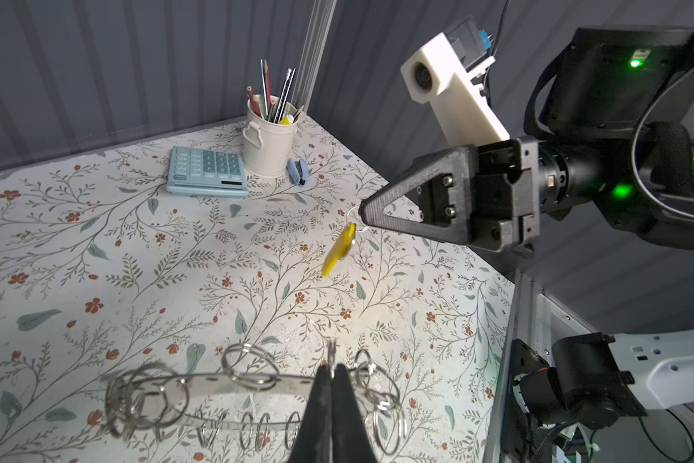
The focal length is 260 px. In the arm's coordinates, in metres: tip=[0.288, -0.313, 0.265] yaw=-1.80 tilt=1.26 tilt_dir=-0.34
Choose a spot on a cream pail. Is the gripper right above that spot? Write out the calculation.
Cream pail: pixel (270, 149)
Spot straight below the gripper: (251, 460)
Error right in the image ≈ -0.055 m (as if seen from straight overhead; perspective puts the point's pixel right of the landing spot)
Error up in the image ≈ 0.407 m
Image right, in the arm's axes = (cos(yaw), sin(yaw)) = (cos(-1.80), sin(-1.80)) = (-0.227, -0.974)
Image up, in the arm's axes = (-sin(yaw), cos(yaw)) = (0.974, -0.227)
Move = error right · image right + error up · image up = -0.055 · (-0.227, -0.974) + 0.407 · (0.974, -0.227) = (0.409, -0.039) m
Goal = tip + move = (0.288, -0.313) + (0.409, -0.039) = (0.697, -0.352) m
Distance to move = √(0.409² + (-0.039)²) = 0.411 m
Lined up (within 0.02 m)? 0.411 ≥ 0.02, so no
